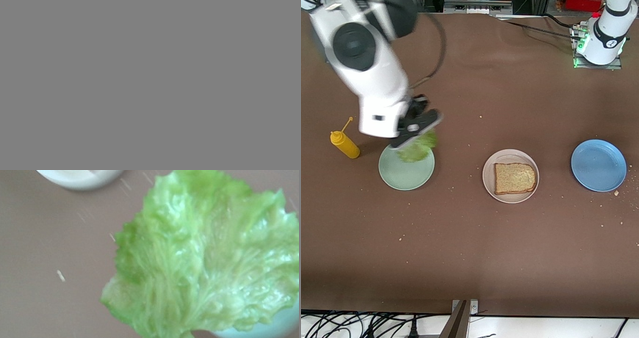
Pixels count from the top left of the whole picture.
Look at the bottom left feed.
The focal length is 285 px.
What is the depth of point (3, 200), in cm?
49.5
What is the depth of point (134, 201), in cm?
47.0
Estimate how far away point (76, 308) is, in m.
0.525
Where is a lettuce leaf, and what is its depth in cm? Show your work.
Pixel: (206, 274)
Opposite edges: (119, 320), (284, 197)
Span in the image = sqrt((284 - 119)^2 + (320 - 197)^2) = 206 px
Real span: about 10.6 cm
Depth = focal length * real span / span in the image = 285 * 10.6 / 206 = 14.7 cm
